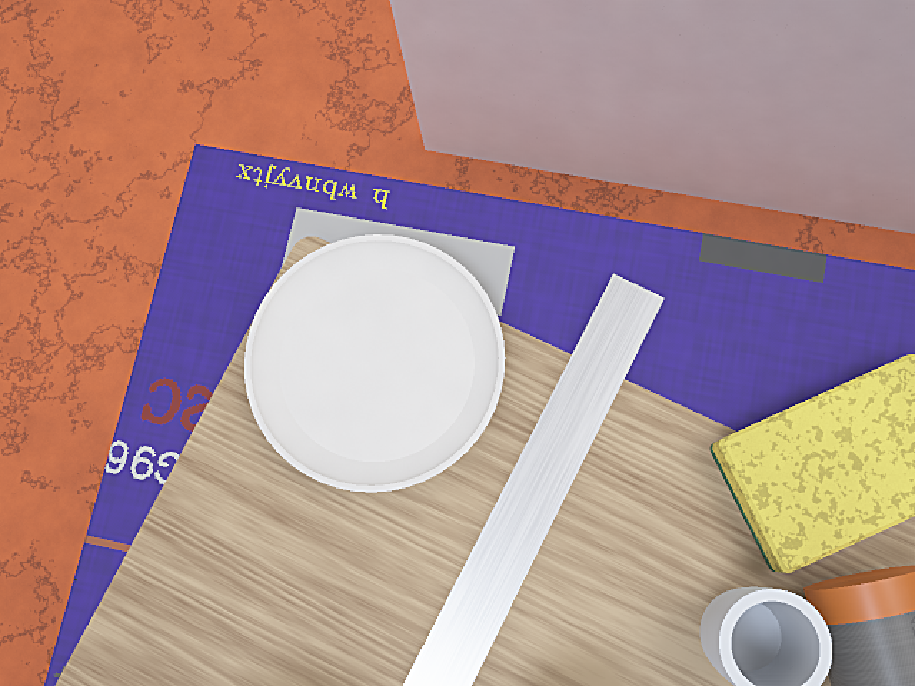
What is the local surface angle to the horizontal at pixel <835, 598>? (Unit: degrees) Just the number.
48
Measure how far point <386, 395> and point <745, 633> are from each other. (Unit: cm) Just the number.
20.7
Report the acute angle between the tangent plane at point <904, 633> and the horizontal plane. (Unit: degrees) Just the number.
4
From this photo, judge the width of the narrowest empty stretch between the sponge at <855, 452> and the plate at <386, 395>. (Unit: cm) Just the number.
10.6
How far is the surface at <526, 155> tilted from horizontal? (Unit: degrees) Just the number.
90
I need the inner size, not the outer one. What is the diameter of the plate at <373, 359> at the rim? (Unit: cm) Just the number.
12.5
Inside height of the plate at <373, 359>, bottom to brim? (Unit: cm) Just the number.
0.9
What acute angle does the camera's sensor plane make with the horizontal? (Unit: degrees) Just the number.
13
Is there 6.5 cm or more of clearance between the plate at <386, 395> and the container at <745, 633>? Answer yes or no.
Yes
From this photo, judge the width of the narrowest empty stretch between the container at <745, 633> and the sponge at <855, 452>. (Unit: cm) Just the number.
1.0
